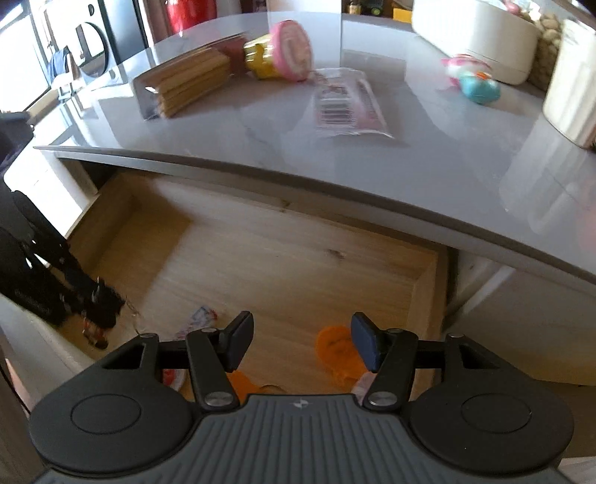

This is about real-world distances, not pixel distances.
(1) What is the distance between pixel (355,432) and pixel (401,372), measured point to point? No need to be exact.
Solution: roughly 0.03 m
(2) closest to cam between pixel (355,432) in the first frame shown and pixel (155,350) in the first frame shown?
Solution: pixel (355,432) in the first frame shown
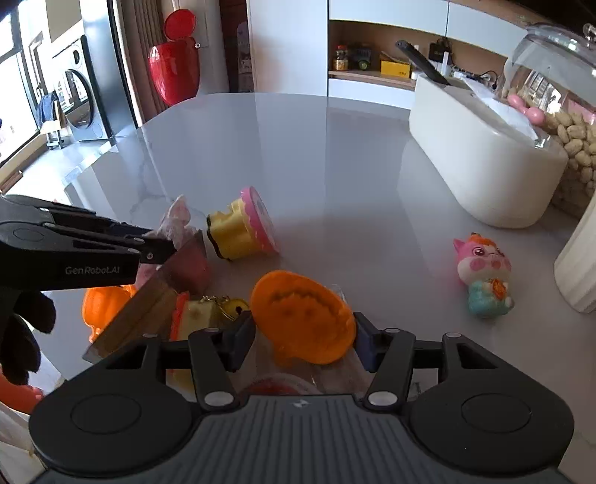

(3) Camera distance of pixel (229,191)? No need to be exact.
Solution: roughly 0.30 m
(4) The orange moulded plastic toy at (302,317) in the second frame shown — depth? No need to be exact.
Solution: roughly 0.12 m
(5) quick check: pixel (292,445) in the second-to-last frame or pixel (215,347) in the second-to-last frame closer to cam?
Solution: pixel (292,445) in the second-to-last frame
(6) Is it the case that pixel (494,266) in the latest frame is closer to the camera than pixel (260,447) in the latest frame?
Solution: no
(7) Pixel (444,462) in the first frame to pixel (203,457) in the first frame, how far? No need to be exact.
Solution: roughly 0.04 m
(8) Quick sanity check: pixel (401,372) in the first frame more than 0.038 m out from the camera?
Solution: yes
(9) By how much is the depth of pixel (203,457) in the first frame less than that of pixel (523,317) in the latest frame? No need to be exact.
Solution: 0.13 m
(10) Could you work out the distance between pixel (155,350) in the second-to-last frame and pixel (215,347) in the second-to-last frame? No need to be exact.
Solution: roughly 0.02 m
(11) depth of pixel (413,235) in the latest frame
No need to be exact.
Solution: roughly 0.23 m
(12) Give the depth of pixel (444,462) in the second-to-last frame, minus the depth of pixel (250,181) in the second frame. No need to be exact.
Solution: -0.28 m
